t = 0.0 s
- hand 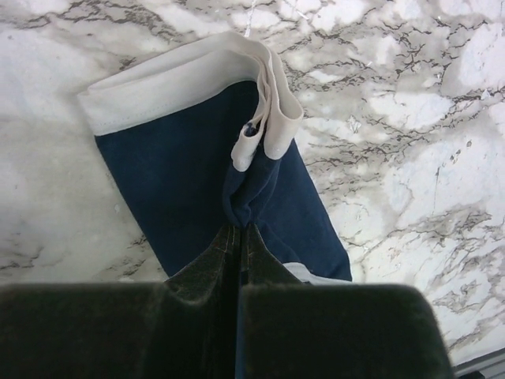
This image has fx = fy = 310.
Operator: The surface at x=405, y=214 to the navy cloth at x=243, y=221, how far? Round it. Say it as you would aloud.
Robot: sixteen centimetres
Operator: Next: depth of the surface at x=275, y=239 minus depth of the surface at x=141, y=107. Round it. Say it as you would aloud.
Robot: five centimetres
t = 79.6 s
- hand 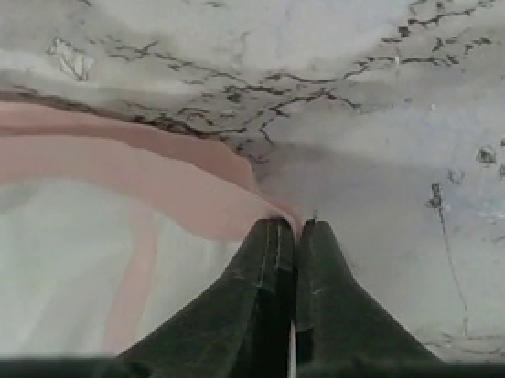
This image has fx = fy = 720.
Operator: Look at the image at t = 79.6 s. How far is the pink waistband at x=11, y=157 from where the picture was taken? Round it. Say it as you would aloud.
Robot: nineteen centimetres
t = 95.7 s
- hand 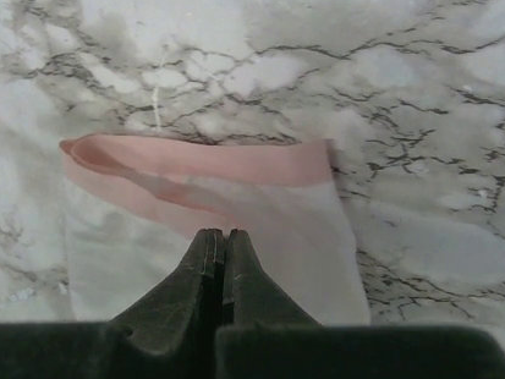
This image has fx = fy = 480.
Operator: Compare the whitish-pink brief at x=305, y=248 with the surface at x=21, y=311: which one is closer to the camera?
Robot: the whitish-pink brief at x=305, y=248
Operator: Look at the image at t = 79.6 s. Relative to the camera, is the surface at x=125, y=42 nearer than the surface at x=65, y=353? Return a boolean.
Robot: true
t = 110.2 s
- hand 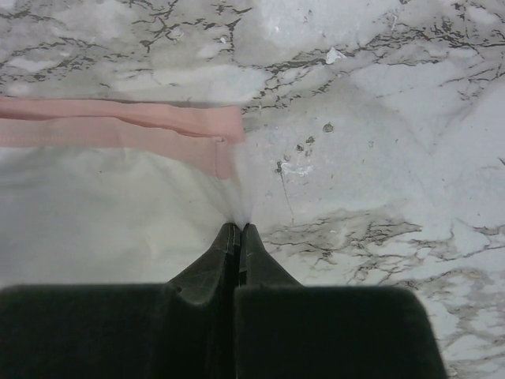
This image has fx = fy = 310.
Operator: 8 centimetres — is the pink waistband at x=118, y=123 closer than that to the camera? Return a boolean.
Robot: false
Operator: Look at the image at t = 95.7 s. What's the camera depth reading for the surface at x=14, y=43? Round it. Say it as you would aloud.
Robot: twenty-five centimetres
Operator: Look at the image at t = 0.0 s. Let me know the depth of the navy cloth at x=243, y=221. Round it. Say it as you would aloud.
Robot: fourteen centimetres
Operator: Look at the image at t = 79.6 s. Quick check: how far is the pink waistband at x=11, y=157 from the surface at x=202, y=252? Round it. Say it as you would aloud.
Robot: five centimetres
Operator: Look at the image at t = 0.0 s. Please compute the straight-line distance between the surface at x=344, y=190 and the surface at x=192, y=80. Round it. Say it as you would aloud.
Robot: twelve centimetres
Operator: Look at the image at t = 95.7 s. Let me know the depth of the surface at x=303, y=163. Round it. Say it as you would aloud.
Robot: eighteen centimetres
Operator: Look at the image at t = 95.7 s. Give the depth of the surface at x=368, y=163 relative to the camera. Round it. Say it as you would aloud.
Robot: eighteen centimetres
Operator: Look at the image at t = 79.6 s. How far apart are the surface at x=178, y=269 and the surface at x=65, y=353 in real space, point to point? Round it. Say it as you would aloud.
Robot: five centimetres
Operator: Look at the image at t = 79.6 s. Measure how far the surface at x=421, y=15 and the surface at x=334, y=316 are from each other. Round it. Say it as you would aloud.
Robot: ten centimetres
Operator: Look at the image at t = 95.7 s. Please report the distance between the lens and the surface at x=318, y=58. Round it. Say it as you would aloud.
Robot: seventeen centimetres
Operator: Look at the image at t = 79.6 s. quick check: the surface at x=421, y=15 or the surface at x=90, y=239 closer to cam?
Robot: the surface at x=421, y=15
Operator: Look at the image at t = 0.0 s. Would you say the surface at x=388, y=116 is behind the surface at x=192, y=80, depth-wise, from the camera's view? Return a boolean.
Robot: true
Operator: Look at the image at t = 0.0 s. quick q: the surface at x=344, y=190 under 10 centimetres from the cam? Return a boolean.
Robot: false
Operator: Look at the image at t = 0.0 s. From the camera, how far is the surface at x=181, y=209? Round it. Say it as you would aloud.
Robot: sixteen centimetres
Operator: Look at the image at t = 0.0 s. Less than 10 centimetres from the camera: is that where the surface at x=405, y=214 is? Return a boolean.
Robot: false
